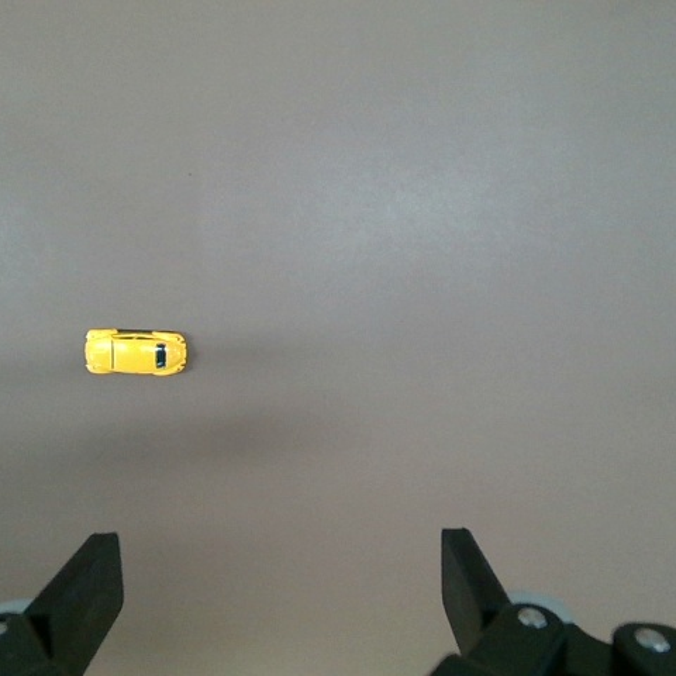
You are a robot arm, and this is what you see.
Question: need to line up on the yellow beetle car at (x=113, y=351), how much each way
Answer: 19.4 cm to the left, then 0.3 cm up

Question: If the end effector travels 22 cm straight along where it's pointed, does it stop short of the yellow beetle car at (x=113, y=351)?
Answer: yep

